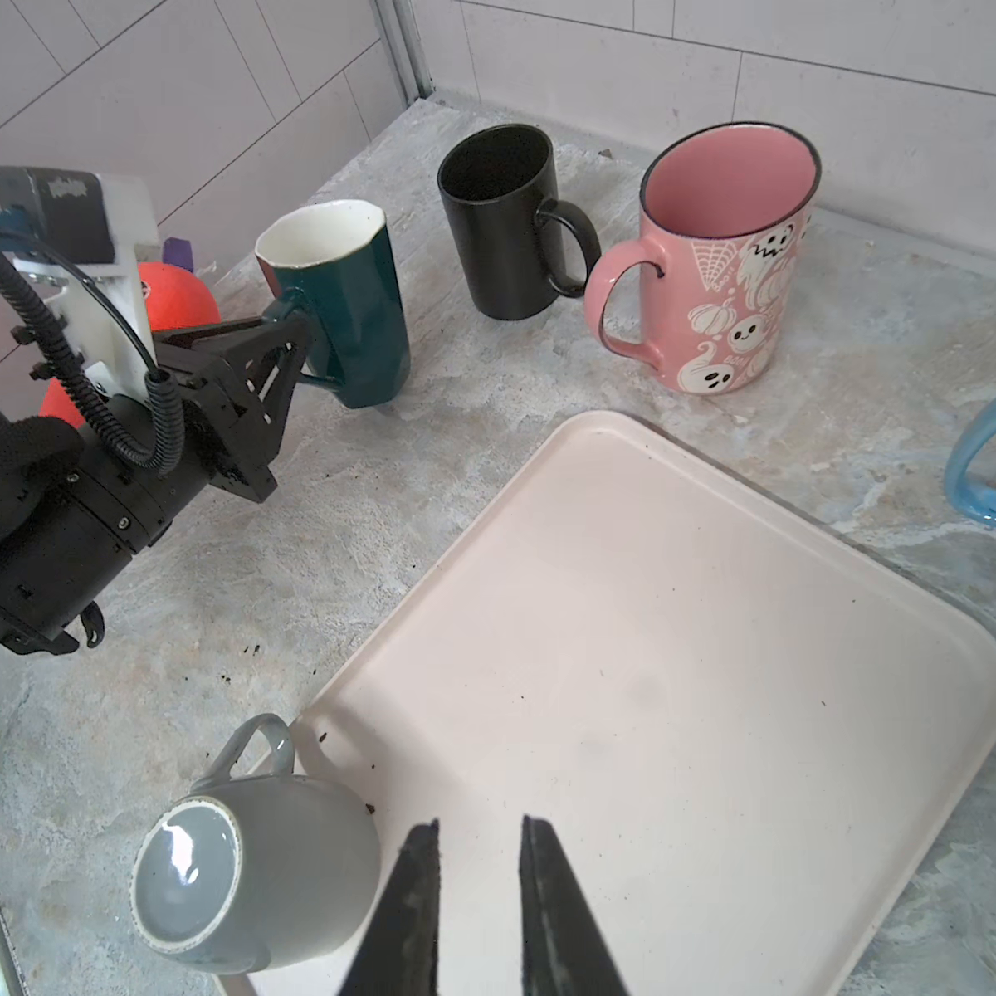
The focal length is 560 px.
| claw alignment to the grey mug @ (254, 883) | Left 9.4 centimeters, down 13.5 centimeters |
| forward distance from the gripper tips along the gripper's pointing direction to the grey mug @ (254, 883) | 8.0 centimeters |
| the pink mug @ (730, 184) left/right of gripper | Right |
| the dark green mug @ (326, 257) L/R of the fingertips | Left |
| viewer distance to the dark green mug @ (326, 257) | 35.4 centimeters |
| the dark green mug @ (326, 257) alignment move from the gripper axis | Left 10.2 centimeters, up 7.3 centimeters |
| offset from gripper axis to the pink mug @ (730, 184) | Right 14.2 centimeters, up 11.0 centimeters |
